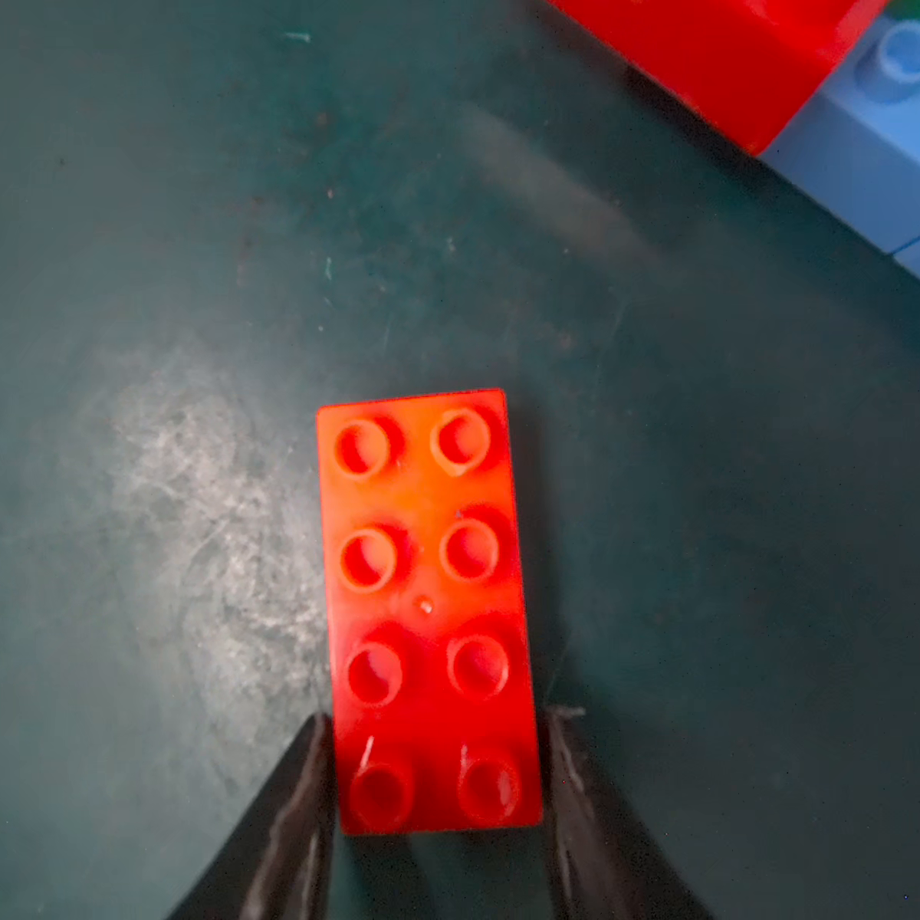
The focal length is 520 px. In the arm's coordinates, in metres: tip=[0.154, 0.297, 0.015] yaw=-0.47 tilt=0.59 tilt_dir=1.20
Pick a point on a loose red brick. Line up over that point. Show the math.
Loose red brick: pixel (428, 613)
Going straight down, the gripper lands at: (419, 748)
Offset right in the image ≈ 0.002 m
Offset up in the image ≈ 0.025 m
Image right, in the arm's axes = (cos(yaw), sin(yaw)) = (cos(-0.47), sin(-0.47)) = (0.892, -0.453)
Image up, in the arm's axes = (-sin(yaw), cos(yaw)) = (0.453, 0.892)
Move = offset right * image right + offset up * image up = 0.002 * (0.892, -0.453) + 0.025 * (0.453, 0.892) = (0.013, 0.021) m
New position = tip + move = (0.154, 0.297) + (0.013, 0.021) = (0.167, 0.318) m
Distance to move = sqrt(0.013^2 + 0.021^2) = 0.025 m
Lined up to begin with (within 0.02 m)? 0.025 >= 0.02, so no
